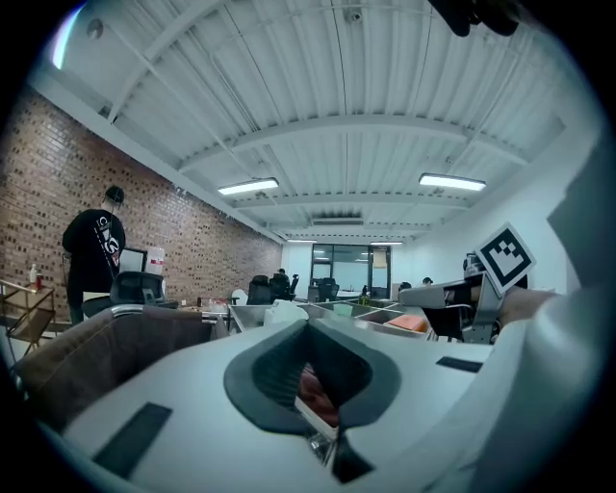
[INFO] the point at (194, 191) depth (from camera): 2.70 m.
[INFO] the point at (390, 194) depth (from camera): 3.21 m.
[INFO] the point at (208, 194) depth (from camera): 3.09 m.
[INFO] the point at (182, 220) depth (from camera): 2.49 m.
